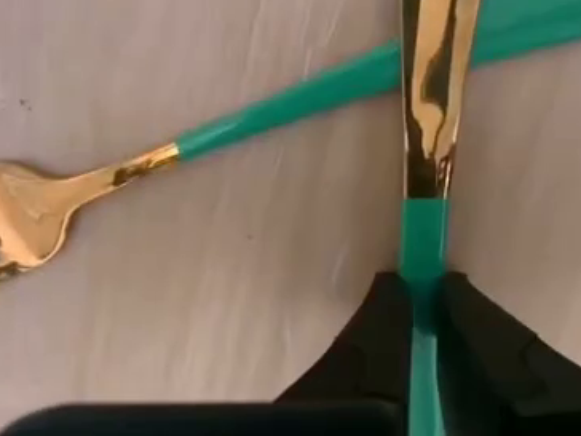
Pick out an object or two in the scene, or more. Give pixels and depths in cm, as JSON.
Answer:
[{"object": "fork", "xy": [345, 79], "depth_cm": 8.8}]

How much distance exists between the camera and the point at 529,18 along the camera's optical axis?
0.082 m

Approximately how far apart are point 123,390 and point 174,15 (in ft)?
0.238

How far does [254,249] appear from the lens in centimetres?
10.0

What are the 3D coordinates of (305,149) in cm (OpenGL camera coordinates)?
(0.3, 1.2, -9.3)

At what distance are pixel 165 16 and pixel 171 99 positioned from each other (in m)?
0.013

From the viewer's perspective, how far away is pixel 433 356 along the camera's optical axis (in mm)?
100

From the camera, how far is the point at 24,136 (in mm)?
97

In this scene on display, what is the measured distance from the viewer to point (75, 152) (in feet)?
0.317

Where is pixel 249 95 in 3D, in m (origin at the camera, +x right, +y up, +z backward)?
(-0.007, 0.021, -0.091)

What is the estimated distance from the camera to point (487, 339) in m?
0.072

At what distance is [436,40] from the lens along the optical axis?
0.277 feet

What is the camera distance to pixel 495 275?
98mm

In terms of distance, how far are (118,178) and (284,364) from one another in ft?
0.156

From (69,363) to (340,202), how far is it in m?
0.062
